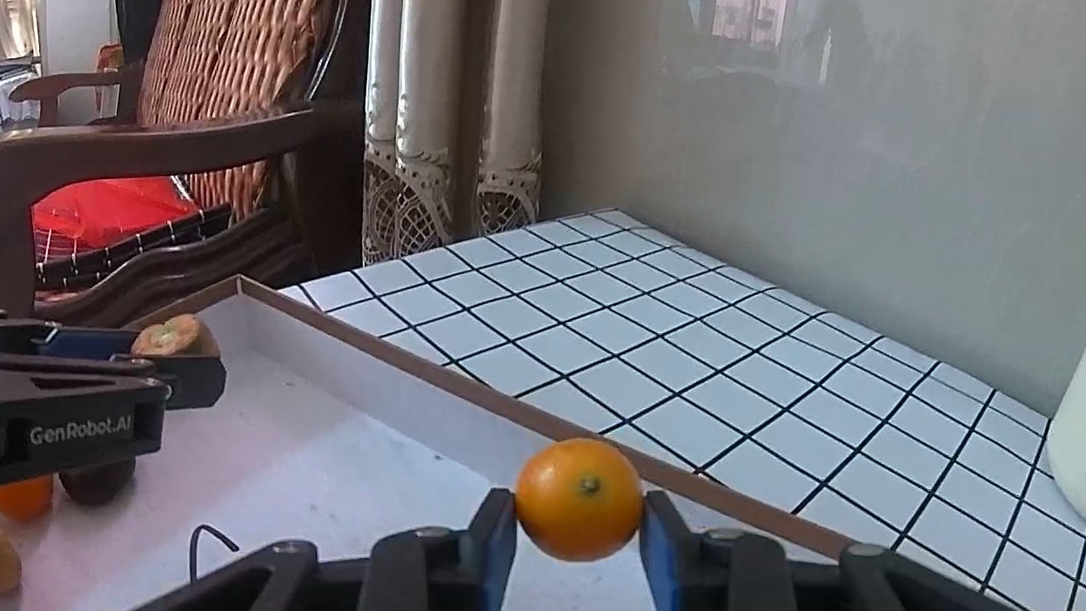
To reach where the white tray located at (335, 438) sits, must the orange located at (577, 493) move closer to the camera or farther from the camera?
farther

To get to the orange located at (577, 493) in this view, which way must the white tray located at (335, 438) slide, left or right?
right

Would a 0.6 inches gap between the fingers be too small for the orange located at (577, 493)? Reply YES or NO.
YES

